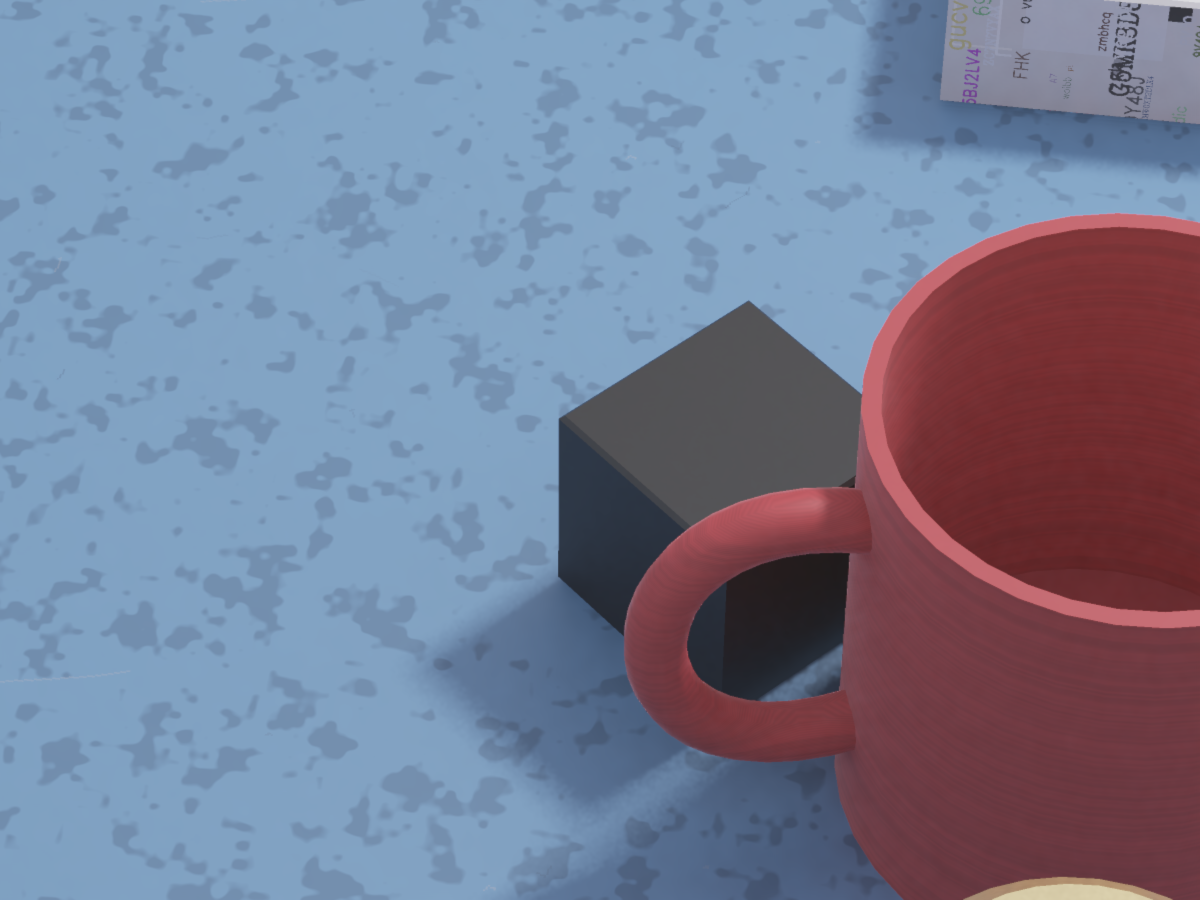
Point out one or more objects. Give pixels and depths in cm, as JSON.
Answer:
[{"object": "cube", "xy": [703, 461], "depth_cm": 72.4}]

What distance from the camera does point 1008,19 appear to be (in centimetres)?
82.3

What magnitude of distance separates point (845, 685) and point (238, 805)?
102mm

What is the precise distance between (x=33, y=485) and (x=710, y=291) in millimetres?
128

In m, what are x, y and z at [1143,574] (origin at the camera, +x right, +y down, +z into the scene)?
(0.092, 0.021, 0.757)

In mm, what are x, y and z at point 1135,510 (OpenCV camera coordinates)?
(90, 10, 746)

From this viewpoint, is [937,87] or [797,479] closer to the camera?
[797,479]

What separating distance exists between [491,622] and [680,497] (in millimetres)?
53

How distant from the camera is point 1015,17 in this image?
82.2cm

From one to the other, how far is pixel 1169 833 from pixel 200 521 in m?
0.186

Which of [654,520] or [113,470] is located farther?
[113,470]

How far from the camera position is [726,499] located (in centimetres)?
71.8

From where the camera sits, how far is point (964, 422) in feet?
2.364

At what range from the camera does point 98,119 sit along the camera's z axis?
0.836 metres

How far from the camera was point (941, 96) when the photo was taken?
0.839 m

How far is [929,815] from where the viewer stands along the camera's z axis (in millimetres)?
696

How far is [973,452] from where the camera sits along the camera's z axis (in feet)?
2.389

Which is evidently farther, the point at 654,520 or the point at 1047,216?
the point at 1047,216
